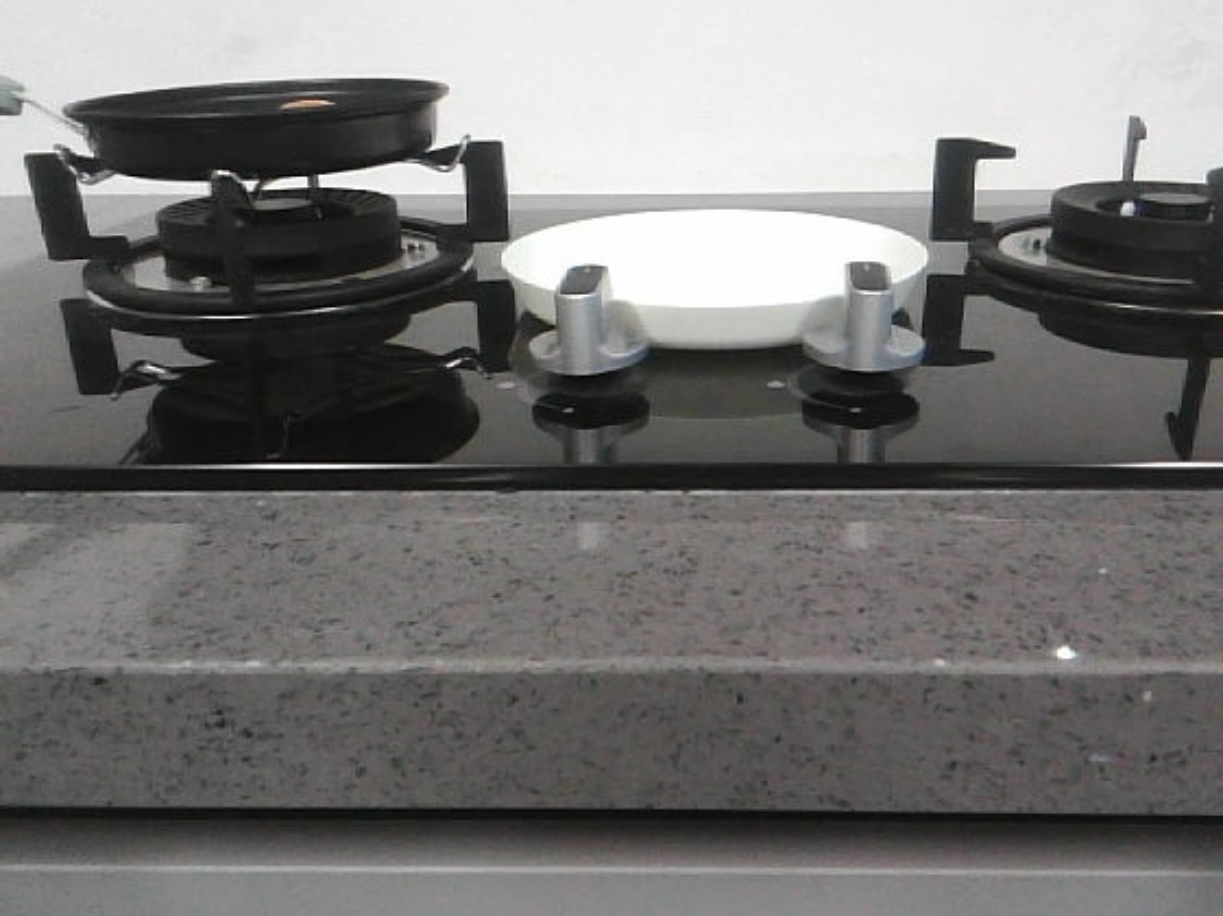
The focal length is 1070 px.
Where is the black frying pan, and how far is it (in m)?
(216, 127), 0.429 m
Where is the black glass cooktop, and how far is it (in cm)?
(661, 343), 39.7 cm
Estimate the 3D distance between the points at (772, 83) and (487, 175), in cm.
30.7
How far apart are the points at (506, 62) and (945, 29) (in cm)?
30.7
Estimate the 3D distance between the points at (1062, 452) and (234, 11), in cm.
69.5
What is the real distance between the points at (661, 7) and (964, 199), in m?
0.325
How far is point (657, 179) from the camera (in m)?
0.785
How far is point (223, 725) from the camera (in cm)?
24.1
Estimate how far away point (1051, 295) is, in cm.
47.0
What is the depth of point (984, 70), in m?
0.754
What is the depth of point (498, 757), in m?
0.242
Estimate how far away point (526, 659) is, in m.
0.234
